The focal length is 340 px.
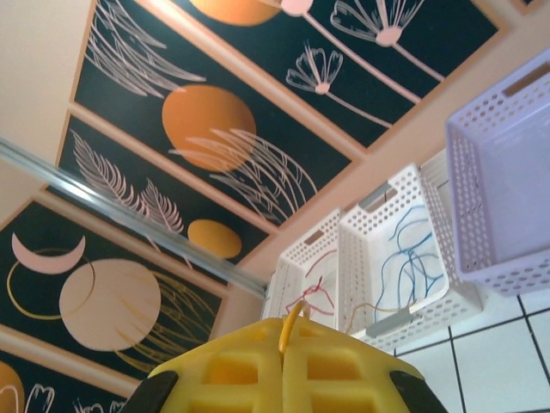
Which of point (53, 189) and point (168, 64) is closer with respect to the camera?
point (168, 64)

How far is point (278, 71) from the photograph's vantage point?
2.211 feet

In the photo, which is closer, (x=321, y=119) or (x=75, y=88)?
(x=321, y=119)

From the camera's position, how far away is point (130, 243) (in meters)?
1.012

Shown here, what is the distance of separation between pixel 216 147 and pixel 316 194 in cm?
27.6

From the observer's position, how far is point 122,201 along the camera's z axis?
40.41 inches

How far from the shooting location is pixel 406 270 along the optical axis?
60.7cm

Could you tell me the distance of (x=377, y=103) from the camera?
68.1 centimetres

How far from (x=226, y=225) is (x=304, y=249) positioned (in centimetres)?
25.7

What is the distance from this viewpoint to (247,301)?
3.718 feet

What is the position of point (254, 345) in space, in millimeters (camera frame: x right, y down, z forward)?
(-4, 30, 74)

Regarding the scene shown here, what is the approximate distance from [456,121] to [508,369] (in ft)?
1.318

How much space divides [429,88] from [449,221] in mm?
262

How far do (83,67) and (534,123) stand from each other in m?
0.881

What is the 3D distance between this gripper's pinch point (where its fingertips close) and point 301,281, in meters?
0.843

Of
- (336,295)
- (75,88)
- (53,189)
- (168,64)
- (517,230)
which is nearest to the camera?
(517,230)

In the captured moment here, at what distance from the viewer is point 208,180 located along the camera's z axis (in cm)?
90.3

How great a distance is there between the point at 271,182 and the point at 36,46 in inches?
23.67

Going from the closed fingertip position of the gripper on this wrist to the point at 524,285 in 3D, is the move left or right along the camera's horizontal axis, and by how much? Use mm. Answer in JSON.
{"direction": "right", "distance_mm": 293}

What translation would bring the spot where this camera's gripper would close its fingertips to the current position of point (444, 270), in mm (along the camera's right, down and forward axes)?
(216, 43, 340)

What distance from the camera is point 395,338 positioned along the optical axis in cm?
51.3

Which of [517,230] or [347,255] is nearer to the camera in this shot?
[517,230]

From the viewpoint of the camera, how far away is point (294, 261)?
3.080 ft

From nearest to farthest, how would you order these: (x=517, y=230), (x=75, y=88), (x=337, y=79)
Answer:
(x=517, y=230)
(x=337, y=79)
(x=75, y=88)

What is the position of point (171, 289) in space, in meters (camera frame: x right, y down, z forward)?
(-0.308, 0.237, 1.010)

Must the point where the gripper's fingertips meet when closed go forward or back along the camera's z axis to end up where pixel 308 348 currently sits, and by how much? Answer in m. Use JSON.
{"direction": "back", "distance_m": 0.021}

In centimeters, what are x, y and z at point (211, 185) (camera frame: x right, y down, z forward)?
(-17.0, -6.6, 91.6)
